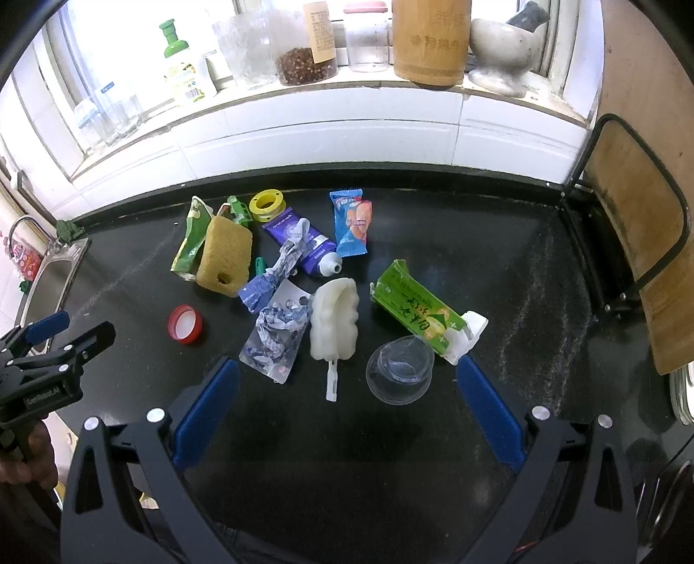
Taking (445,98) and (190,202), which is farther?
(190,202)

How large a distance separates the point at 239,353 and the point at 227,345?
0.021 metres

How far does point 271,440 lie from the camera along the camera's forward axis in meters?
0.248

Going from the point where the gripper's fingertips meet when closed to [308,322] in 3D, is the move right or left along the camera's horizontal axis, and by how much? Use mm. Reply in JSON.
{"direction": "left", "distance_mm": 49}

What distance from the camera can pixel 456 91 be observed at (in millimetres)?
257

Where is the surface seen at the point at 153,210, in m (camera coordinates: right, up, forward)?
(-0.441, 0.168, 0.459)

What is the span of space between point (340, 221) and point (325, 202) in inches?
2.72

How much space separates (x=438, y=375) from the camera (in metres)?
0.267

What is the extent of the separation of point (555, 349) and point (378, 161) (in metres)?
0.374

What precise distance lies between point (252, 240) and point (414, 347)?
0.288m

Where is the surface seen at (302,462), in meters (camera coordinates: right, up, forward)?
(-0.050, -0.189, 0.235)

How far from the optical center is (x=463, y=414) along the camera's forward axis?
0.243 m

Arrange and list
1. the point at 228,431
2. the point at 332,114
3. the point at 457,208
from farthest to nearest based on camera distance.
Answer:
the point at 457,208
the point at 332,114
the point at 228,431

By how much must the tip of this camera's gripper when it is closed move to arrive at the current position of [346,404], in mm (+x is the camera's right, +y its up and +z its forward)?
(-4, -90, 134)

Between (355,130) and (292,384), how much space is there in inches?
13.56

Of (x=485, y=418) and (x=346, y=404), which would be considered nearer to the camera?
(x=485, y=418)

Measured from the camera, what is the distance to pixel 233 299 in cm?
33.4

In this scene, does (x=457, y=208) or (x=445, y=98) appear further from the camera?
(x=457, y=208)

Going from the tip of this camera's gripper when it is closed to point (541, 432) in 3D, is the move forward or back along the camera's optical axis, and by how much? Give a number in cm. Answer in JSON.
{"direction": "back", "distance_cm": 7.4}

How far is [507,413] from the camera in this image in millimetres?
67

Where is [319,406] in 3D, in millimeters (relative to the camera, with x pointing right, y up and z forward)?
(-32, -130, 263)

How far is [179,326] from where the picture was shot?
309 mm

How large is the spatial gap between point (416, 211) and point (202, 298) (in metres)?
0.338

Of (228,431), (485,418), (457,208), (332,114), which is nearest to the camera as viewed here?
(485,418)

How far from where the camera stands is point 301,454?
240mm

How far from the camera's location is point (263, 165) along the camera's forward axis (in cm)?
39.7

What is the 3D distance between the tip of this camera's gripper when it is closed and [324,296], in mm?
136
